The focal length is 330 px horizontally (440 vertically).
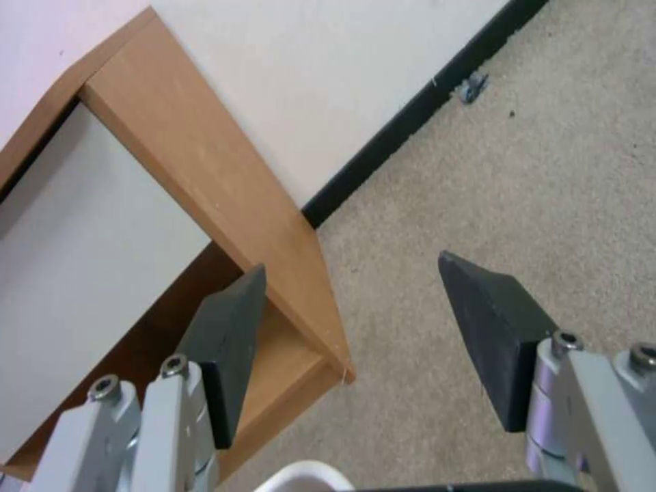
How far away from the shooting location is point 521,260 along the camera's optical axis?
0.454m

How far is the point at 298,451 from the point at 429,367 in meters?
0.223

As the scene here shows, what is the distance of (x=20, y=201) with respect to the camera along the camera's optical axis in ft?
0.999

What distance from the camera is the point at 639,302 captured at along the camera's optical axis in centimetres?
35.5

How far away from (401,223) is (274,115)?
0.295 meters

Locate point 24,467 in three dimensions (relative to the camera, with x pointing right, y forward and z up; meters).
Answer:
(-0.407, 0.442, -0.223)

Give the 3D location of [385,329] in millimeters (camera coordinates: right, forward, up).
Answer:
(91, 531, -99)

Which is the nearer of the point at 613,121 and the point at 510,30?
the point at 613,121

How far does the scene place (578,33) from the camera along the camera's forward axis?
58.7 cm

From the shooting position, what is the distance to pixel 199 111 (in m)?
0.489

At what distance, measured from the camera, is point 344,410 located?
504 mm

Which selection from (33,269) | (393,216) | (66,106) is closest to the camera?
(66,106)

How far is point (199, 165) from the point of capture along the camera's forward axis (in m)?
0.397

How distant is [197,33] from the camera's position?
56.5cm

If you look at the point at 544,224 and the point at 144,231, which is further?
the point at 544,224

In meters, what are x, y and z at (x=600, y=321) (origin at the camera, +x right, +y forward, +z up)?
(0.303, 0.367, -0.063)

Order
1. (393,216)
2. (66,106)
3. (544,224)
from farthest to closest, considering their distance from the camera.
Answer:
(393,216) > (544,224) > (66,106)

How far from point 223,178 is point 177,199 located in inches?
4.09

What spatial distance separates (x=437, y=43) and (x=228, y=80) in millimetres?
424

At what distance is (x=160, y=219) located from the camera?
351 millimetres

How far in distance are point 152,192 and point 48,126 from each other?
3.53 inches

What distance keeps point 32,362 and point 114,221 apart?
17.9cm

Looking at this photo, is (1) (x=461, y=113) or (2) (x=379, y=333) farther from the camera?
(1) (x=461, y=113)
